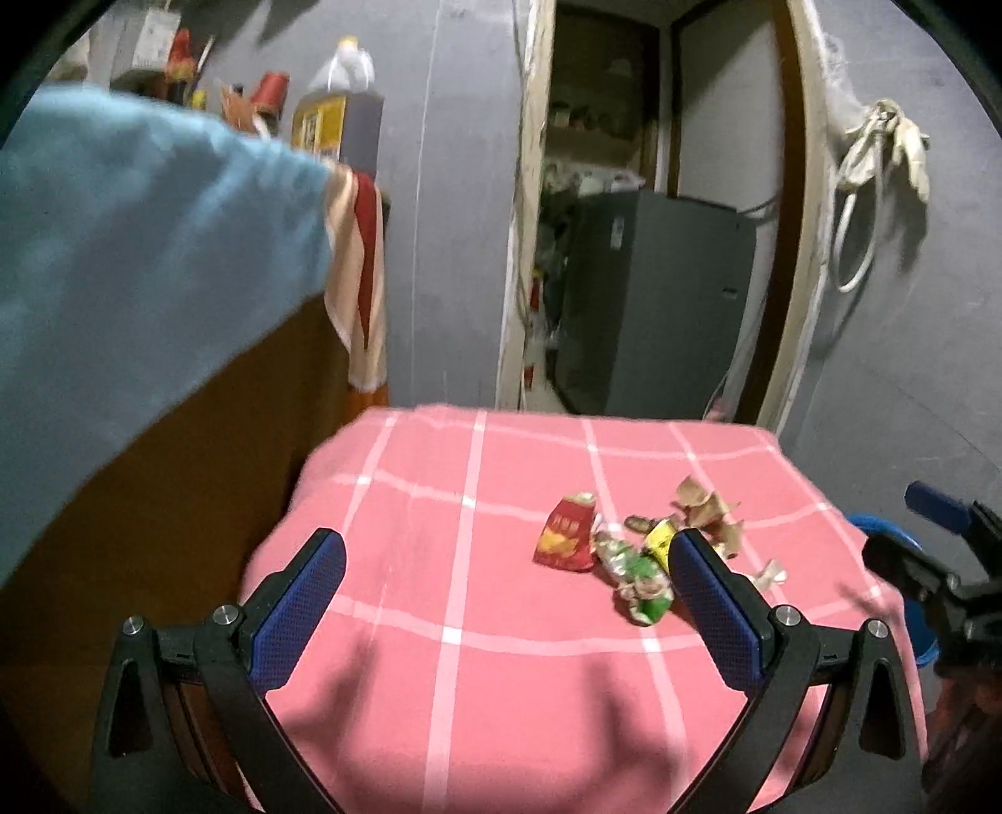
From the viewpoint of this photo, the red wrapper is 21.6cm away.
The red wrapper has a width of 2.9cm.
